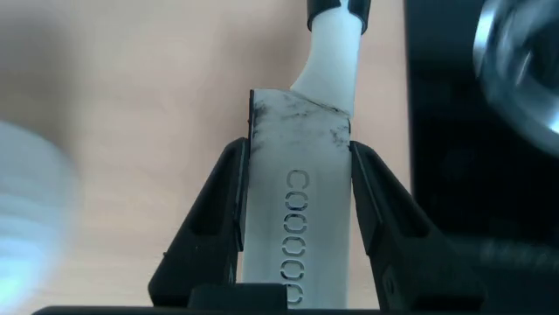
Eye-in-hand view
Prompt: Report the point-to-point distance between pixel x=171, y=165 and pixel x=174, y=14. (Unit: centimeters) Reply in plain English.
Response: ~18.1 cm

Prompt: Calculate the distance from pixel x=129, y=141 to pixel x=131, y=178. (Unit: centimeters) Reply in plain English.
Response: I'd say 3.7 cm.

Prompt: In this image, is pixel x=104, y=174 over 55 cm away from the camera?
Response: No

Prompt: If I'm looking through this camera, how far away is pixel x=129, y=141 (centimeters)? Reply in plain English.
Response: Pixel x=129, y=141 sits about 26.1 cm away.

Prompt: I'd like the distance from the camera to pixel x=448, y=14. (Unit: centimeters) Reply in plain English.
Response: I'd say 28.7 cm.

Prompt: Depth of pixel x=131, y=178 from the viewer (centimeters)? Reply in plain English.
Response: The depth is 24.9 cm.

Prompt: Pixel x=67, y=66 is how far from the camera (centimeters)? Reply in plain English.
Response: It's 29.9 cm away.

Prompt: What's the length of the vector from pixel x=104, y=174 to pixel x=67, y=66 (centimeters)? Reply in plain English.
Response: Just about 13.9 cm.

